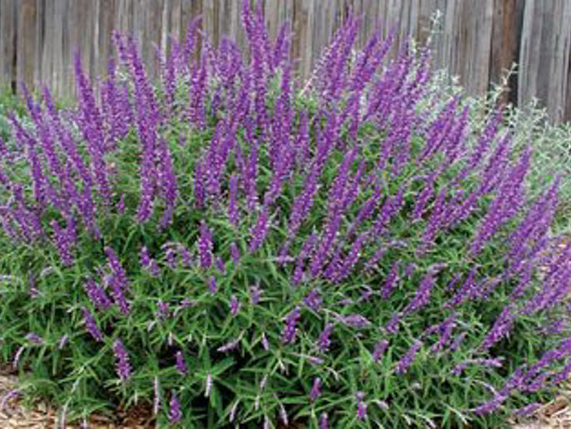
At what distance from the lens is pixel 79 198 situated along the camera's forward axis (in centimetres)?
329

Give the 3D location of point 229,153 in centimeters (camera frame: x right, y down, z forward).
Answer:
(-24, -26, 359)

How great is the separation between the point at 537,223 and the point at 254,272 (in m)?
1.21

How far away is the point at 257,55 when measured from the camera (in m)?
3.62

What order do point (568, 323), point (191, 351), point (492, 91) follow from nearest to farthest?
point (191, 351) → point (568, 323) → point (492, 91)

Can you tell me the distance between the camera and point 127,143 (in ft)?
12.3

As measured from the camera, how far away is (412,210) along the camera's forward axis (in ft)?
11.9

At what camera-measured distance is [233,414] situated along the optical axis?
3016 mm

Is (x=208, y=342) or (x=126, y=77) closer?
(x=208, y=342)

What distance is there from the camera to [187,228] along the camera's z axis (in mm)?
3460

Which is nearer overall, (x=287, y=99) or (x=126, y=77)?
(x=287, y=99)

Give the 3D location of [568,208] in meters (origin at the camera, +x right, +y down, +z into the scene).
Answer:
(1.95, -0.04, 5.90)

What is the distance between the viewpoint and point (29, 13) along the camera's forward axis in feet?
40.8

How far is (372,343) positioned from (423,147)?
39.5 inches

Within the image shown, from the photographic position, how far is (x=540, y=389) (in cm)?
362

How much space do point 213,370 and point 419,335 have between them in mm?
822

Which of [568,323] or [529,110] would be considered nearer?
[568,323]

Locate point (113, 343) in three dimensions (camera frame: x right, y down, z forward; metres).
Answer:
(-0.63, 0.47, 3.13)

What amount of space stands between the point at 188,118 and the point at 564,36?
185 inches

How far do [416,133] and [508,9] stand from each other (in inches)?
157

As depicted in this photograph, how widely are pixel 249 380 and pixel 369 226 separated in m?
0.79

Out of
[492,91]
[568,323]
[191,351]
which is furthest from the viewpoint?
[492,91]

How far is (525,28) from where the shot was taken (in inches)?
295
